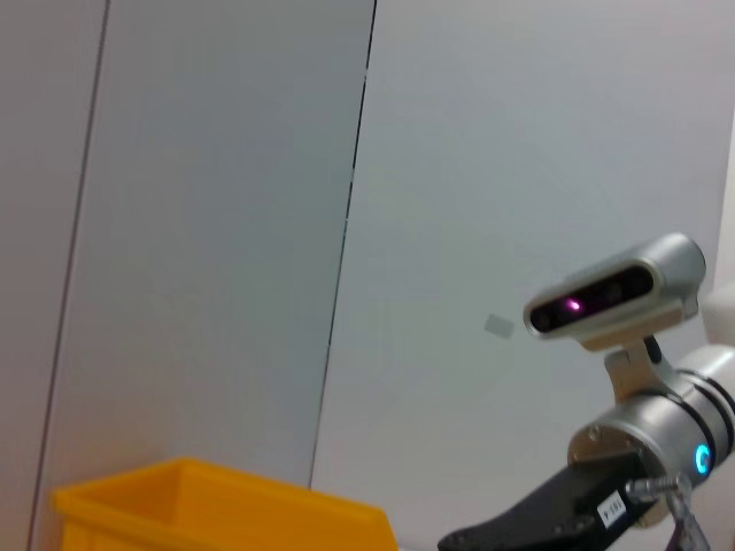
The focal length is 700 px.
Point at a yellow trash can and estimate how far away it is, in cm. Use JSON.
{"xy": [218, 505], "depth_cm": 56.6}
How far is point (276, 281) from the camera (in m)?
0.714
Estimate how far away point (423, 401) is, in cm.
80.3
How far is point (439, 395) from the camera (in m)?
0.796
